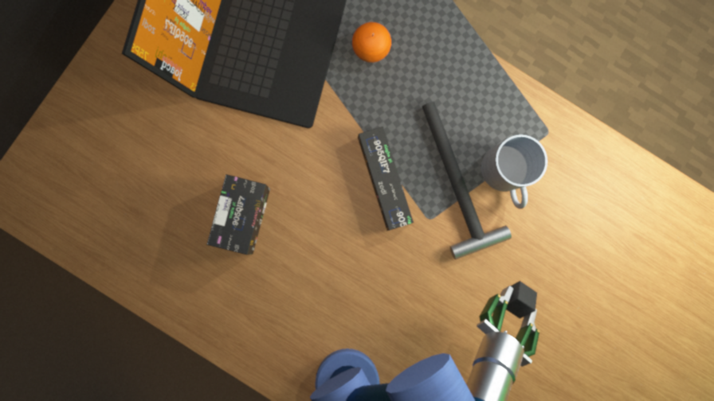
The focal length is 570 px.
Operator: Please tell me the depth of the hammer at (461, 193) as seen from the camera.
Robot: Around 104.1cm
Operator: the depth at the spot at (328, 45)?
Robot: Around 106.5cm
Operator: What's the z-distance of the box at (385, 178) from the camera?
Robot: Around 102.1cm
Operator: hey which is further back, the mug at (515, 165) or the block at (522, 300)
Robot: The mug
